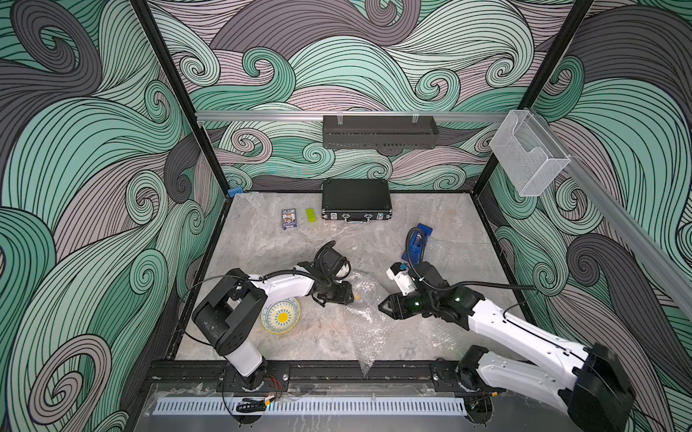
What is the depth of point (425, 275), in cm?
61.4
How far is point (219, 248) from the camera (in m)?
1.041
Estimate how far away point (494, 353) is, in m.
0.638
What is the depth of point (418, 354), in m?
0.794
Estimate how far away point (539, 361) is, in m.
0.458
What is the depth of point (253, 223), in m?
1.119
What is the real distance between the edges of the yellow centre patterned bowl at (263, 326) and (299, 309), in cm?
12.1
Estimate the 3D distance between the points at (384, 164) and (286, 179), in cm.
45.6
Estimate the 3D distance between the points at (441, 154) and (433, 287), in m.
0.699
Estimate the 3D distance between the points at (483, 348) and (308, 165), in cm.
90.9
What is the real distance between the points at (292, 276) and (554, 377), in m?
0.517
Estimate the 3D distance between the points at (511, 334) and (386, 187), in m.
0.800
